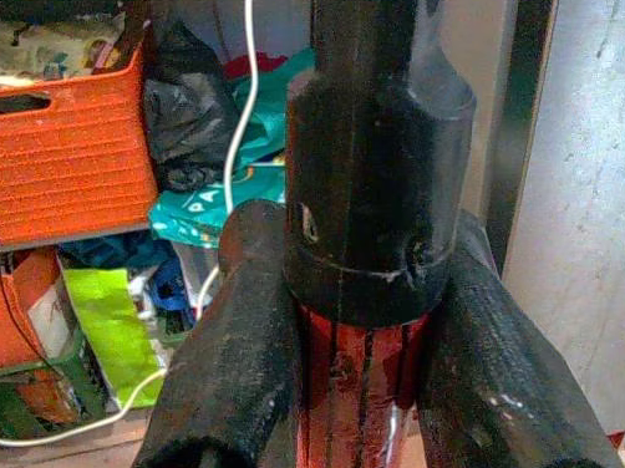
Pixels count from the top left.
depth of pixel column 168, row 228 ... 0.658 m
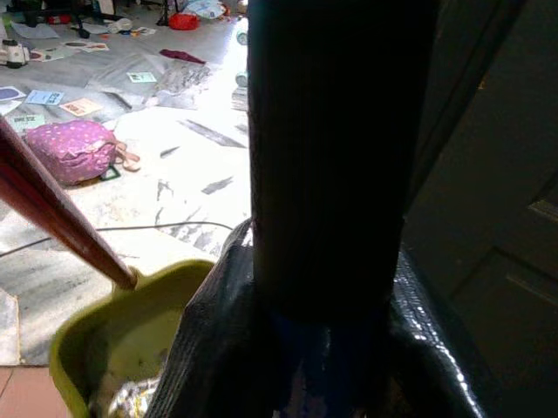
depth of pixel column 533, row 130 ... 0.387 m
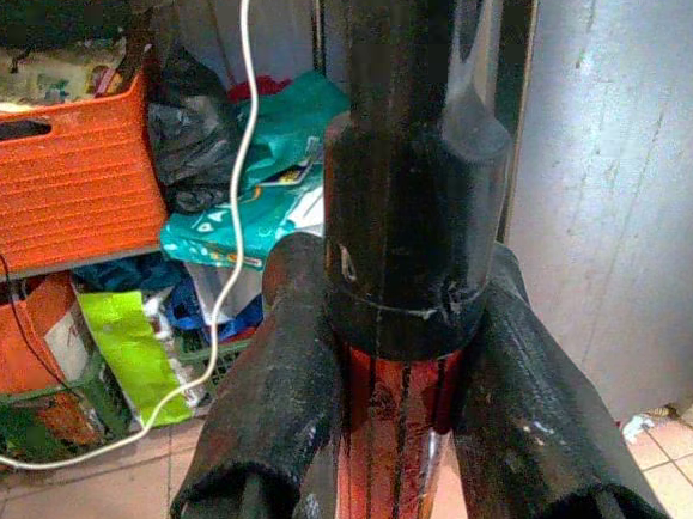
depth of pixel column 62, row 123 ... 0.548 m
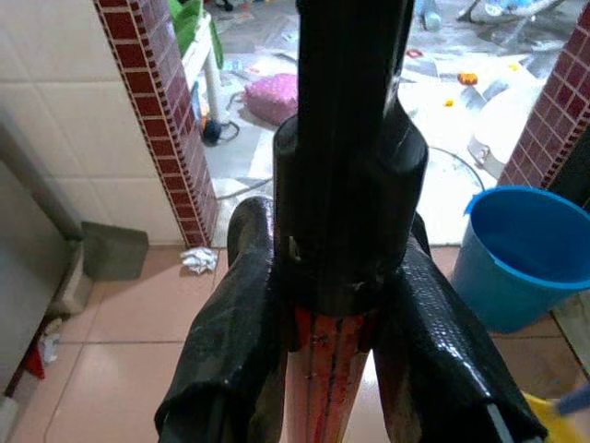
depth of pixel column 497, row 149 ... 1.195 m
